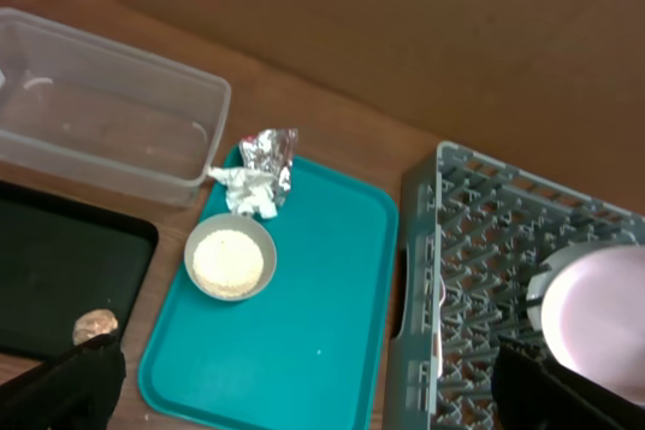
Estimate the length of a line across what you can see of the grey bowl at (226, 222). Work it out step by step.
Actual span ≈ 12.2 cm
Opposite edges: (184, 257), (276, 257)
Span in the image = 276 - 184 = 92 px
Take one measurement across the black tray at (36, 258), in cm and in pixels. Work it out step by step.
Actual span ≈ 19.3 cm
Opposite edges: (11, 352), (44, 192)
Span in the image = √((44 - 11)² + (352 - 192)²) = 163 px
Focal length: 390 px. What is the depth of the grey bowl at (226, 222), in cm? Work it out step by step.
Distance = focal length · actual span / span in the image = 390 · 12.2 / 92 = 51.7 cm
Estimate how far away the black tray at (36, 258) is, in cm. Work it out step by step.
Distance = focal length · actual span / span in the image = 390 · 19.3 / 163 = 46.2 cm
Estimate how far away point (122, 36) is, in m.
0.670
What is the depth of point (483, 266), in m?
0.683
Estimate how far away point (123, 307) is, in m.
0.492
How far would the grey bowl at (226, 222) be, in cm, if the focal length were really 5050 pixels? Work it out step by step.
Distance = focal length · actual span / span in the image = 5050 · 12.2 / 92 = 669.7 cm
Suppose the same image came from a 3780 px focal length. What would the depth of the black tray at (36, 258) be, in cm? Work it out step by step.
Distance = focal length · actual span / span in the image = 3780 · 19.3 / 163 = 447.6 cm
